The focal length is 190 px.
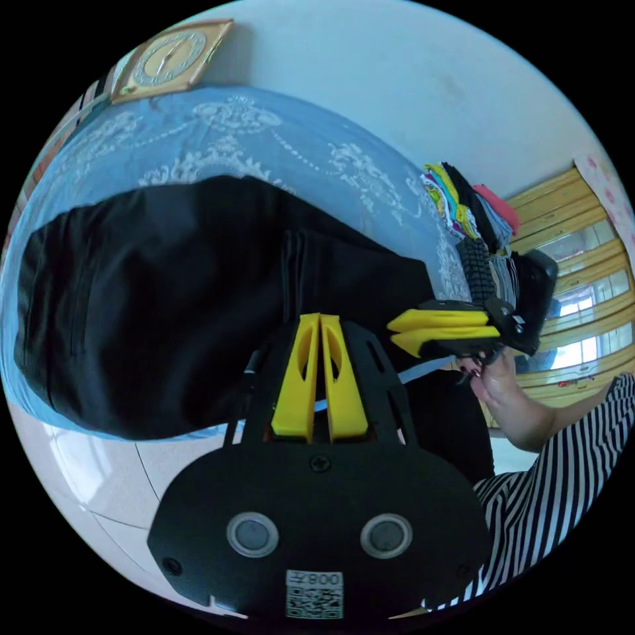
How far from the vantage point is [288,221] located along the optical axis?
0.317 m

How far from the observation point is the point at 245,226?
0.840 ft

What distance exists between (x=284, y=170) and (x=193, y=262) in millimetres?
369

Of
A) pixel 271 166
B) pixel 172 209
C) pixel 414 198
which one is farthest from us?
pixel 414 198

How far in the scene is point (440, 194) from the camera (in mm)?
878

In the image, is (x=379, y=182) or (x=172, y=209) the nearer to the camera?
(x=172, y=209)

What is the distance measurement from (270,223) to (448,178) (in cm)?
125.6

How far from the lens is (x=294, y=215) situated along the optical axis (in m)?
0.325

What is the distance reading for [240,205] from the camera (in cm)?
24.9

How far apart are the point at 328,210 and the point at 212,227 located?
1.034 ft

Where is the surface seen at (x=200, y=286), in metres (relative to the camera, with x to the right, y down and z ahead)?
(-0.160, -0.048, 0.212)

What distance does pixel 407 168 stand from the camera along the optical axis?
872 mm

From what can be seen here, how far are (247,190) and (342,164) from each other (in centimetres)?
47.1

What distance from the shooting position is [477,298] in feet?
2.800

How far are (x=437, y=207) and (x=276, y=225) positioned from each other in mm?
1179

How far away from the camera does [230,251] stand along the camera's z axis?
0.240 m

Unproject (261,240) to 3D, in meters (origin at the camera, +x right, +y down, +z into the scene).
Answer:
(-0.098, -0.133, 0.275)

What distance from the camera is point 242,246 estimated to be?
25.3cm

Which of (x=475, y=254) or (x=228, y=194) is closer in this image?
(x=228, y=194)

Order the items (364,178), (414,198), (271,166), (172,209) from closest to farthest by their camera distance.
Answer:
(172,209) → (271,166) → (364,178) → (414,198)

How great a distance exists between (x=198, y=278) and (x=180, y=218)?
88 millimetres

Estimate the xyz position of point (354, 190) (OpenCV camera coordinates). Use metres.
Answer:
(0.103, -0.432, 0.514)

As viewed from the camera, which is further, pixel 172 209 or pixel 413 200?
pixel 413 200
